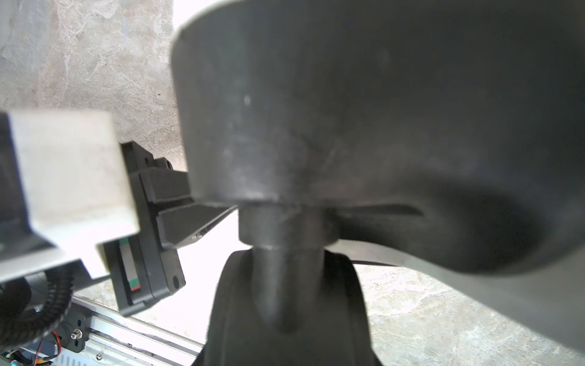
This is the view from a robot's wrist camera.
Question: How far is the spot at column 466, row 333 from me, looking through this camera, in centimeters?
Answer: I'd estimate 27.1 centimeters.

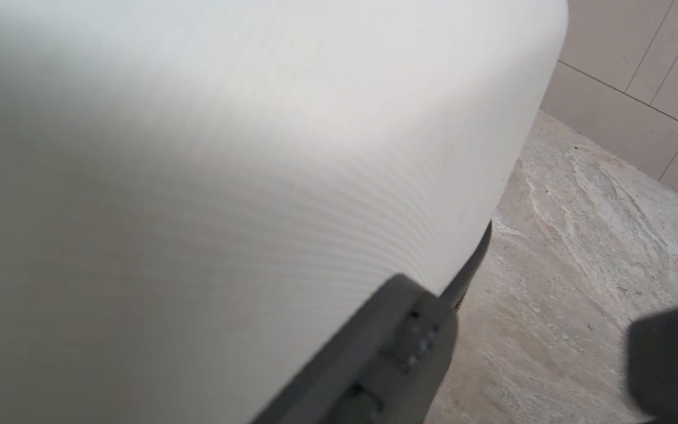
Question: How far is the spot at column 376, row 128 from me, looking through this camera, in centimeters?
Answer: I'd estimate 7.1 centimeters.

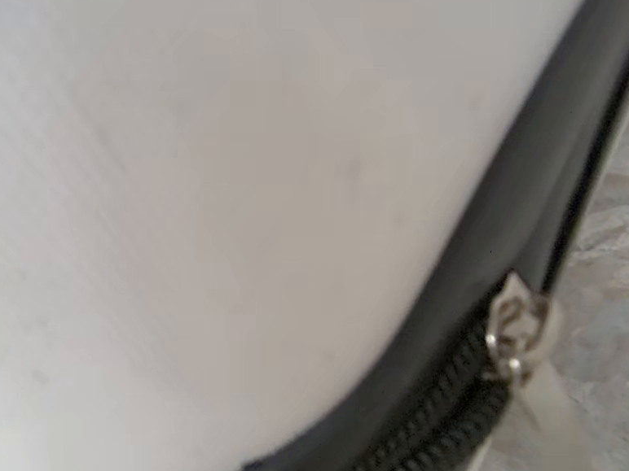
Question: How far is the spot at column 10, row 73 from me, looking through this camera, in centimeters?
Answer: I'd estimate 3.6 centimeters.

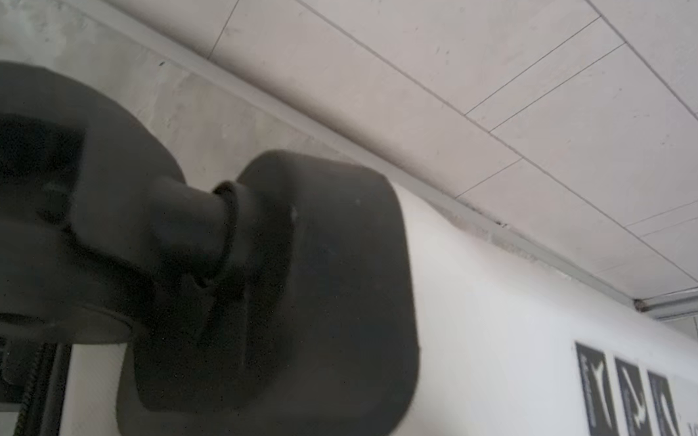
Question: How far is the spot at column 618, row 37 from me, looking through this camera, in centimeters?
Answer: I'd estimate 43.6 centimeters.

